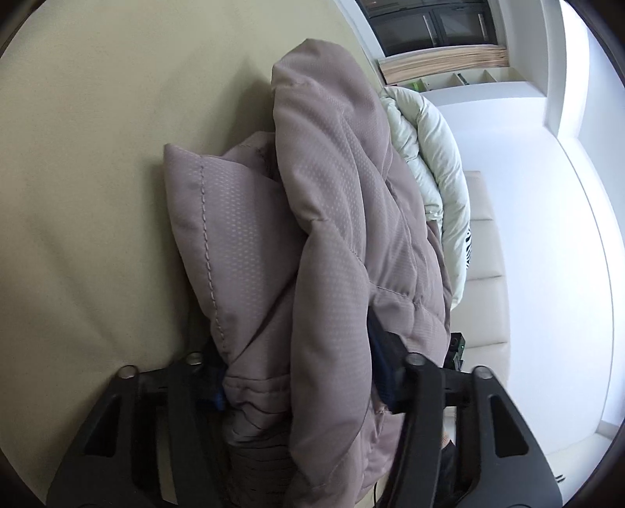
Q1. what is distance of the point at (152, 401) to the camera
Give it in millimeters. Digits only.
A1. 58

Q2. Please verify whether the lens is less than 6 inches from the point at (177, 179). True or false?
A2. True

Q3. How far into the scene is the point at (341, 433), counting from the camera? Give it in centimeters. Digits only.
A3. 6.5

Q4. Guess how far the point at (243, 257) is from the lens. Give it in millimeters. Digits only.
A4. 82

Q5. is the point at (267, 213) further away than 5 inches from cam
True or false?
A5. False

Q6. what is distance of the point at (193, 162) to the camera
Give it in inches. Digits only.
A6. 3.0

